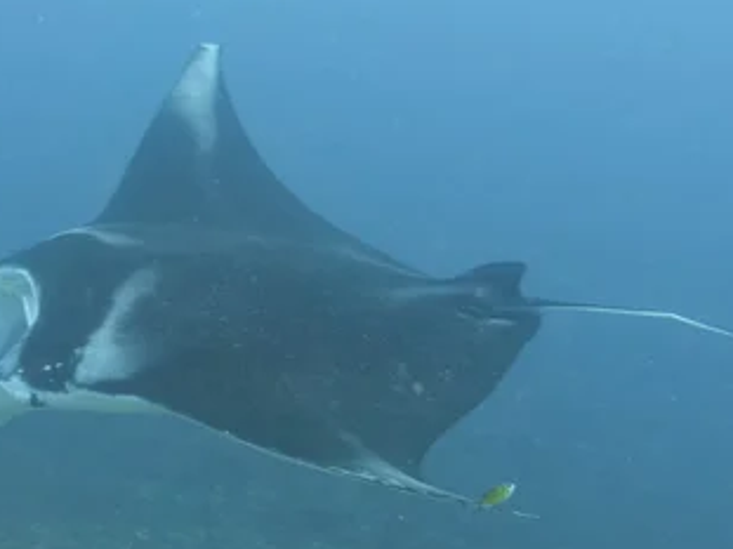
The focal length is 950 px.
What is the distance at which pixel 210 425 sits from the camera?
4413 mm

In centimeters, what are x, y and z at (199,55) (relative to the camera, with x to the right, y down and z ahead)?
(-148, -193, 844)

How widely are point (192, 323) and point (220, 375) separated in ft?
1.44

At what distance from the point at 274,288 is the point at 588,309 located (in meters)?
1.79

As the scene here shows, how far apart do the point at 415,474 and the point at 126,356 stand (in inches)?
62.2

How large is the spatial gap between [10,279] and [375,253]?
2.95 m

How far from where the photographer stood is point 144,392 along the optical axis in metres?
4.54

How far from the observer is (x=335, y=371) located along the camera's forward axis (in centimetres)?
532

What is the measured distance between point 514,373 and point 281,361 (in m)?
24.8

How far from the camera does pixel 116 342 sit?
191 inches

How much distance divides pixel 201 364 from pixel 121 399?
20.3 inches

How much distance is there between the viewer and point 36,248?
5.61 m

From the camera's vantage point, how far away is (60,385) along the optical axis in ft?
14.9

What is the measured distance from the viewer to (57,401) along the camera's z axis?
14.9 ft

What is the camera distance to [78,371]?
4.61 meters

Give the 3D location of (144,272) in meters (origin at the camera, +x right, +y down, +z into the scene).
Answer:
(-1.27, -0.01, 5.38)

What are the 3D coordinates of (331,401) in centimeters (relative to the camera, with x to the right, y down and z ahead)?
(-19, 68, 505)

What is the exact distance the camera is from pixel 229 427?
4.42 m
